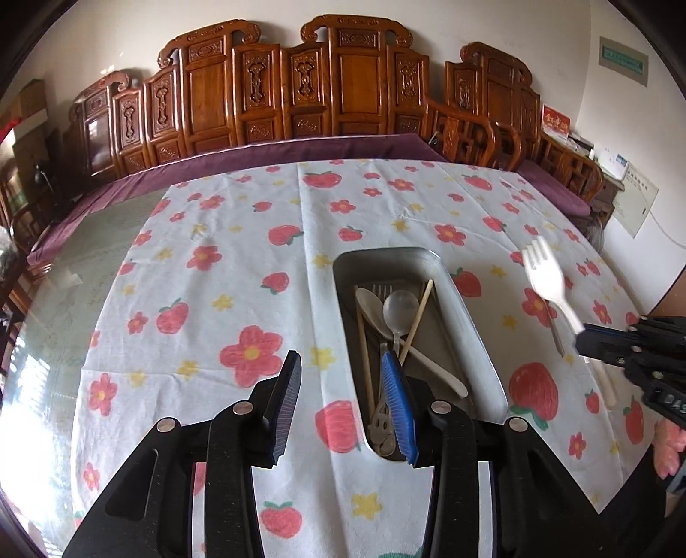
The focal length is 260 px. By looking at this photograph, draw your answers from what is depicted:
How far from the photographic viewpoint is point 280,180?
506 millimetres

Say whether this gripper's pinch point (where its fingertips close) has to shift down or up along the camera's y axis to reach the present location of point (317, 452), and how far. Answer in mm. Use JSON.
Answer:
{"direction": "down", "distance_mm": 104}

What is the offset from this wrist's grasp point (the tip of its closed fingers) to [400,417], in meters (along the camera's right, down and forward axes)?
(0.021, 0.010, -0.045)

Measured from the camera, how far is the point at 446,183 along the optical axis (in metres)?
0.53

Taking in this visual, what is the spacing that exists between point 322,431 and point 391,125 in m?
1.28

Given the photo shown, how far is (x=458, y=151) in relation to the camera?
862 mm

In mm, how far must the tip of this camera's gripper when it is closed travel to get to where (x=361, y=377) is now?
125

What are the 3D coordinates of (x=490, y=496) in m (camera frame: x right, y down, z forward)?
(0.136, 0.189, 0.159)

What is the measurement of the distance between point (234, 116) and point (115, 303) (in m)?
1.05

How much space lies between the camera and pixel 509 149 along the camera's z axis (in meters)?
0.76

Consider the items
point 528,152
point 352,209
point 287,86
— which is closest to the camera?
point 352,209

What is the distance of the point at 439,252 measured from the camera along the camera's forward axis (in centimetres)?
36.9

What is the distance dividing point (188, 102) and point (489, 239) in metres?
1.33

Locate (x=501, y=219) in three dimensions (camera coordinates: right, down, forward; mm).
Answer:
(320, -146, 448)

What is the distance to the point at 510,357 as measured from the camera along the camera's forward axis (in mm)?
257

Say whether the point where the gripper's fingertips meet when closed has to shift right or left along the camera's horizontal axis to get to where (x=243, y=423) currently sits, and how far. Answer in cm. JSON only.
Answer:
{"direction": "left", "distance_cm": 3.1}

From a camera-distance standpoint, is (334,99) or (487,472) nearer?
(487,472)

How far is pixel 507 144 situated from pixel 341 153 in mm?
661

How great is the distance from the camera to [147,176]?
2.873ft

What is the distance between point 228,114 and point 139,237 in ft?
2.93

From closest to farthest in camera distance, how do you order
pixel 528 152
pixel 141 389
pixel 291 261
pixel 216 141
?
pixel 141 389 → pixel 291 261 → pixel 216 141 → pixel 528 152

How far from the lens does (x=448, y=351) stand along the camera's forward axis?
0.26m

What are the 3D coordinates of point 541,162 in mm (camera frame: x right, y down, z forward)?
(1219, -793, 1126)

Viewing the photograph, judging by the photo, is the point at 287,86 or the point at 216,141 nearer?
the point at 287,86

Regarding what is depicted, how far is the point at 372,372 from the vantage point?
247 millimetres

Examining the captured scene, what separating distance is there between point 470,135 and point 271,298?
93.2 cm

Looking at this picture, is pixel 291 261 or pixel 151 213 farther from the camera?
pixel 151 213
